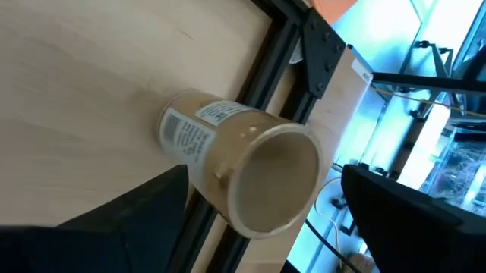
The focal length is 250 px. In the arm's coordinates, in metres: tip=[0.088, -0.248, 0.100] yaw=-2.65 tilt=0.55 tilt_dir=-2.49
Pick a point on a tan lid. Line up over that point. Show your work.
Tan lid: pixel (236, 171)
Where the gripper would land: (185, 129)
Error right in the image ≈ -0.015 m (measured in the arm's xy plane; from this camera angle, the point appears right of the landing spot)
Error up in the image ≈ 0.008 m (measured in the arm's xy plane; from this camera angle, the point appears below the landing spot)
Image right, in the arm's axes = (cos(yaw), sin(yaw)) = (cos(-2.65), sin(-2.65)) = (-0.882, -0.472)
Image up, in the arm's axes = (-sin(yaw), cos(yaw)) = (0.472, -0.882)
Move = error right × image right + error up × image up = -0.015 × (-0.882, -0.472) + 0.008 × (0.472, -0.882) = (0.017, 0.000) m
Goal = tip + move = (0.088, -0.248) + (0.017, 0.000) = (0.105, -0.248) m
Distance to move = √(0.017² + 0.000²) = 0.017 m
Lined up before moving (within 0.02 m)? 0.017 < 0.02, so yes
